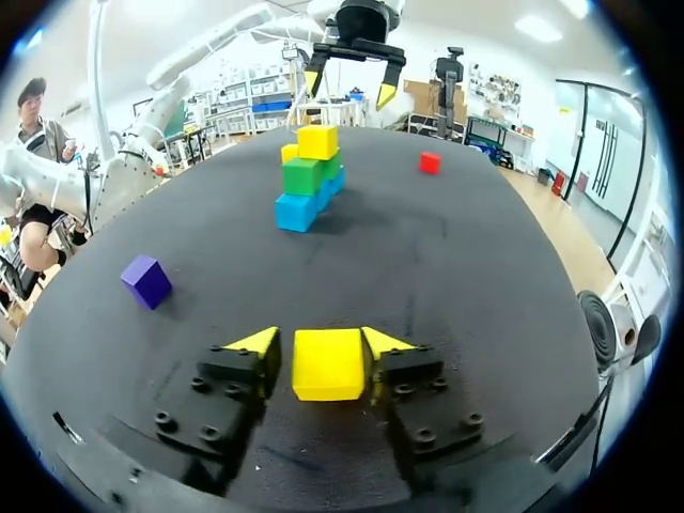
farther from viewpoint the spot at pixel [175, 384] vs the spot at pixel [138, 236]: spot at pixel [138, 236]
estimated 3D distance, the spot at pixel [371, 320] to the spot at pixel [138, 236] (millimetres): 293
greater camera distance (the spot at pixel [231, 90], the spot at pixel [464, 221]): spot at pixel [231, 90]
